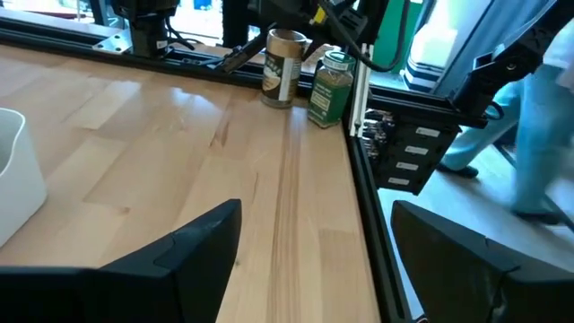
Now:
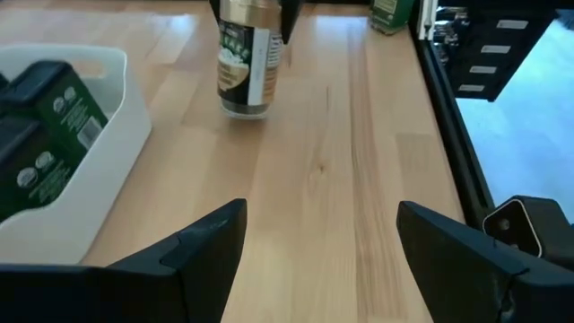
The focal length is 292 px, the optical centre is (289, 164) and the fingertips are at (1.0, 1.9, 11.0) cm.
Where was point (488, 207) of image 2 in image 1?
[405, 318]
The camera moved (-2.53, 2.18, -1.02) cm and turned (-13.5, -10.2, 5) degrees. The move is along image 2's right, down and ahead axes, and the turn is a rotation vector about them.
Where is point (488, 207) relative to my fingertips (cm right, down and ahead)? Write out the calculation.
In image 1: (405, 318)
Lens distortion: small
Without the rotation = (405, 318) rotated by (13.5, 10.2, -5) degrees = (467, 236)
Shift in y = 236 − 207 = 29 px
Pixels from centre = 236 − 164 = 72 px
Depth = (focal length × move down − pixels from centre × move ahead) / shift = (292 × 2.18 − 72 × (-1.02)) / 29 = (636.56 − (-73.44)) / 29 = 710 / 29 = 24.5 cm
Right of the camera ≈ 16.9 cm
Down from the camera ≈ 3.7 cm
Offset = (right, down, depth) − fingertips = (16.9, 3.7, 24.5) − (1.0, 1.9, 11.0) = (15.9, 1.8, 13.5) cm
Is that point where the fingertips would close? no
